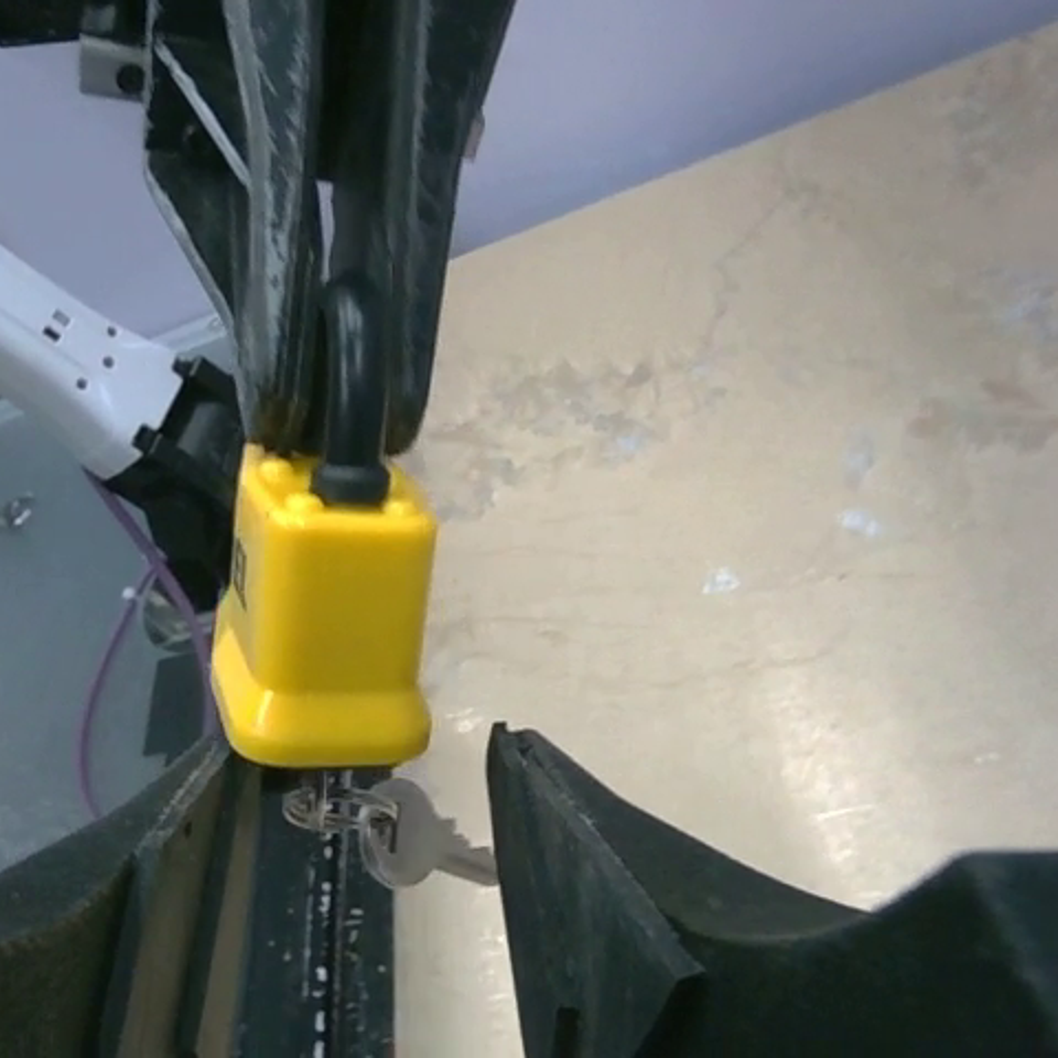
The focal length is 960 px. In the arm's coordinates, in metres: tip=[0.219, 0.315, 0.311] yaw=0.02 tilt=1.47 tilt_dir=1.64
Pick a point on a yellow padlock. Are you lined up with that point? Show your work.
Yellow padlock: pixel (320, 616)
Spot straight below the gripper: (372, 775)
Error right in the picture ≈ 0.009 m (as if seen from straight overhead; perspective puts the point's pixel left of the landing spot)
Error up in the picture ≈ 0.004 m
Picture right, in the arm's axes = (cos(yaw), sin(yaw)) = (cos(0.02), sin(0.02)) = (1.000, 0.020)
Picture up, in the arm's axes = (-sin(yaw), cos(yaw)) = (-0.020, 1.000)
Move = error right × picture right + error up × picture up = 0.009 × (1.000, 0.020) + 0.004 × (-0.020, 1.000) = (0.009, 0.004) m
Goal = tip + move = (0.219, 0.315) + (0.009, 0.004) = (0.228, 0.319) m
Length of the move = √(0.009² + 0.004²) = 0.010 m
Lined up (within 0.02 m)? 0.010 < 0.02, so yes
